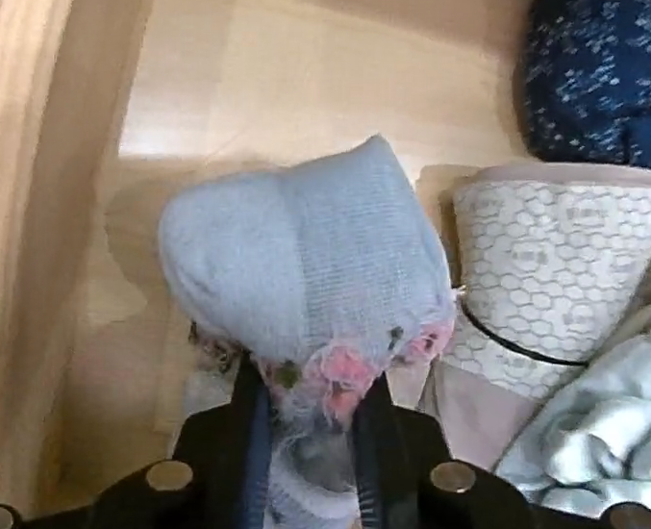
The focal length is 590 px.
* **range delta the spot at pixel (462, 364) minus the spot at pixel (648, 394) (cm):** 2.4
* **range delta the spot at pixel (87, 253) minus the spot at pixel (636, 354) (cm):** 2.8
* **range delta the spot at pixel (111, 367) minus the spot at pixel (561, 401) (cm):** 2.5
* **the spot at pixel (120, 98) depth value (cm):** 15.7
